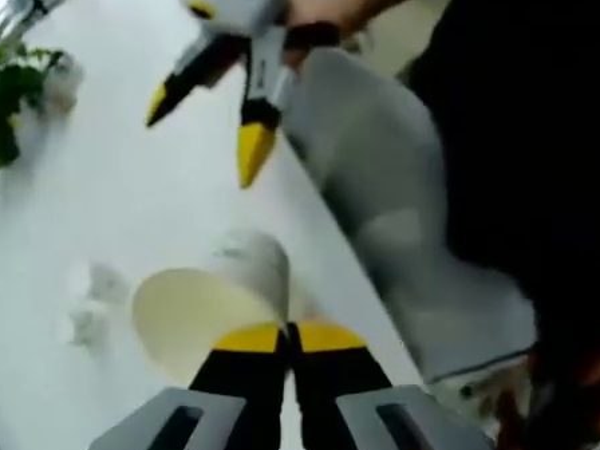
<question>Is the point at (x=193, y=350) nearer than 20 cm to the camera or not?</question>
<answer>Yes.</answer>
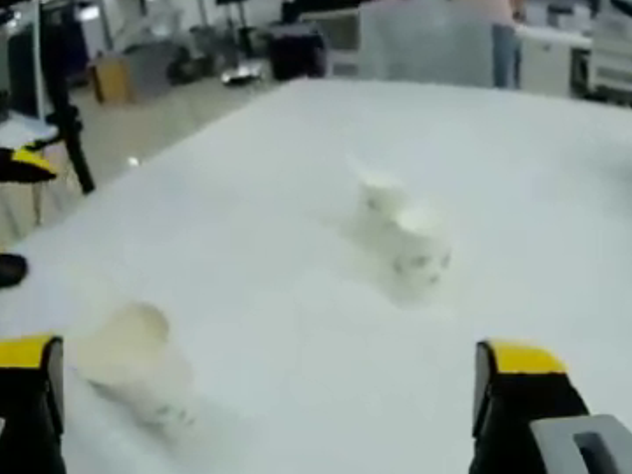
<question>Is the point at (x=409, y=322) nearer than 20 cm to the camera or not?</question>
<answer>No.</answer>
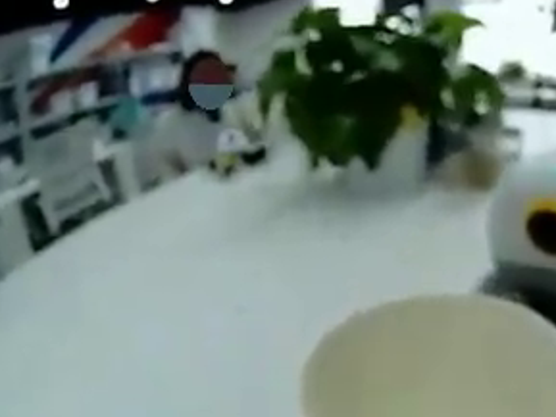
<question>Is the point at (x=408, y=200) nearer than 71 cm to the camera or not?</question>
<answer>Yes.</answer>
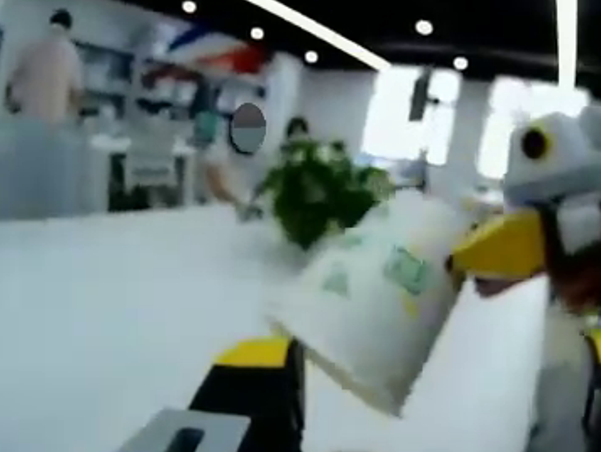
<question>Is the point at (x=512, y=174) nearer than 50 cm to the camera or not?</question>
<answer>Yes.</answer>
